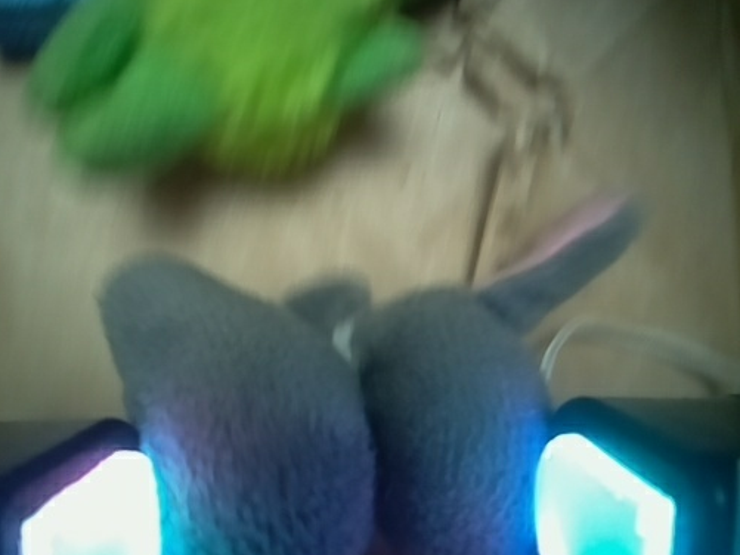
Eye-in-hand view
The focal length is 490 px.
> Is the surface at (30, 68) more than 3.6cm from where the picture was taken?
Yes.
